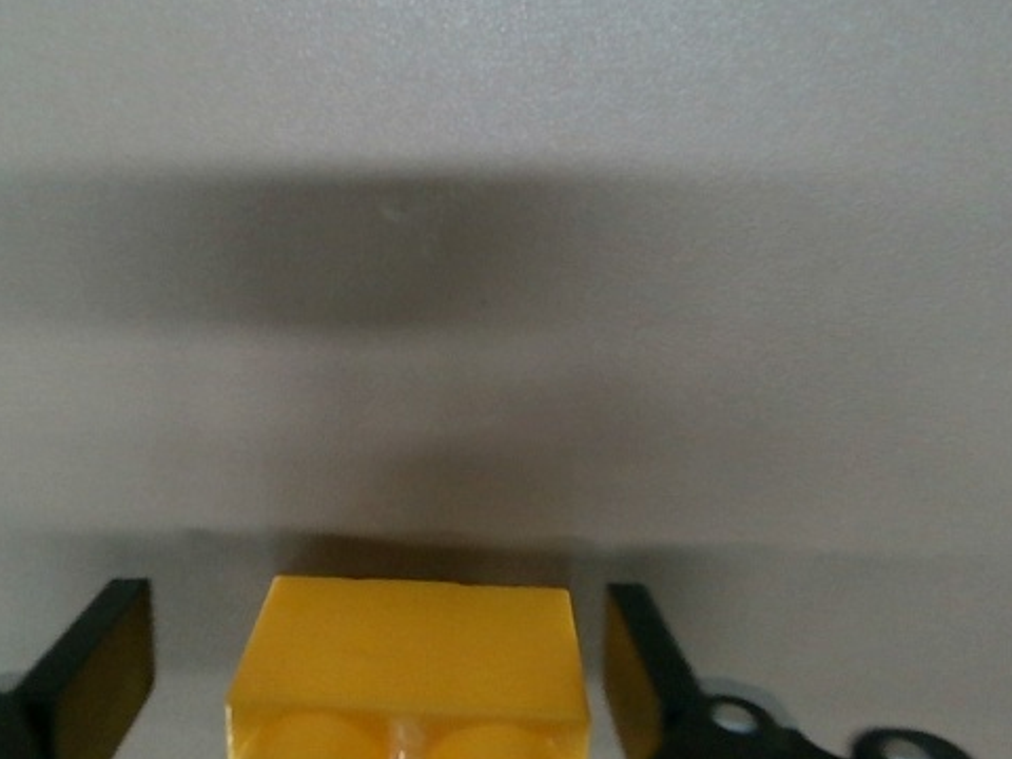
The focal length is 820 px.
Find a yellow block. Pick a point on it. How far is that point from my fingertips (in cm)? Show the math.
Where the fingertips would meet: at (381, 604), depth ≈ 16.4 cm
Yellow block: at (376, 686), depth ≈ 14.0 cm
Ahead = object depth - fingertip depth = 14.0 - 16.4 = -2.4 cm
Right of the fingertips ≈ 0.1 cm
Down from the fingertips ≈ 0.5 cm
Straight-line distance = sqrt(ahead^2 + right^2 + down^2) = sqrt((-2.4)^2 + 0.1^2 + 0.5^2) = 2.5 cm
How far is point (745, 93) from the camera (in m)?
0.143
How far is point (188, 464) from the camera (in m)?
0.164
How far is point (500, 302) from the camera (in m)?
0.154
